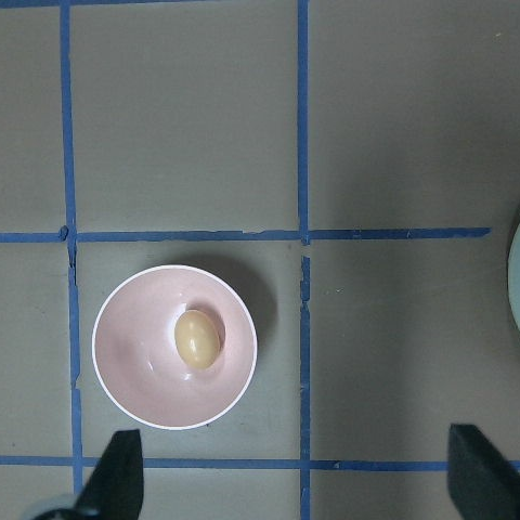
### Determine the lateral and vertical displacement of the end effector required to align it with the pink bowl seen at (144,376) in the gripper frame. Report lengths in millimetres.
Left by 121 millimeters / down by 93 millimeters

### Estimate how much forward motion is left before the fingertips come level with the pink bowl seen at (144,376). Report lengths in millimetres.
325 millimeters

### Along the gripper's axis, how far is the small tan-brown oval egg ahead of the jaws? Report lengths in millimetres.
318 millimeters

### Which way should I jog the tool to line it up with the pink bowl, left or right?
Left

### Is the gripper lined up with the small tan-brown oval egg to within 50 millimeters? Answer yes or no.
No

